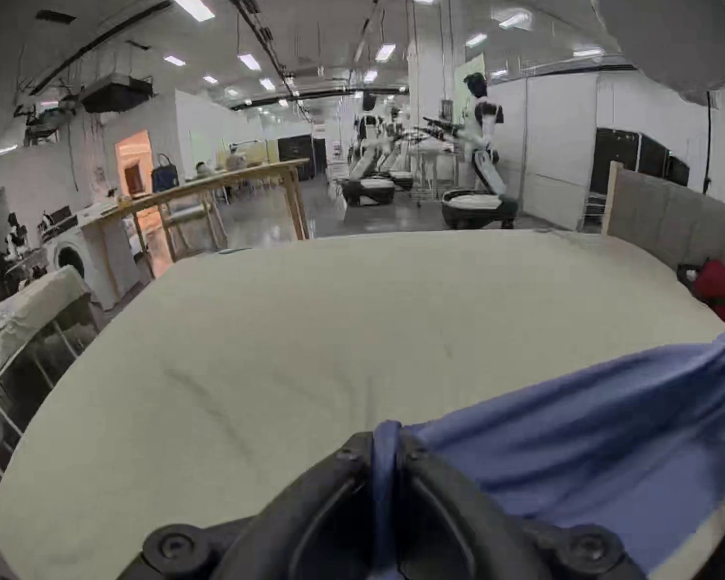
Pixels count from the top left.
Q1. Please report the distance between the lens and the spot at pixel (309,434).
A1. 12.0 inches

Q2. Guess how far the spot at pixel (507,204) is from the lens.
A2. 90.6 inches

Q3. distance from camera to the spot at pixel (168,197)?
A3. 57.4 inches

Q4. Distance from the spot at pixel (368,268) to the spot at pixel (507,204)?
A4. 85.6 inches

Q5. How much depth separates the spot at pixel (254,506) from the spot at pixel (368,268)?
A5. 20.6 inches

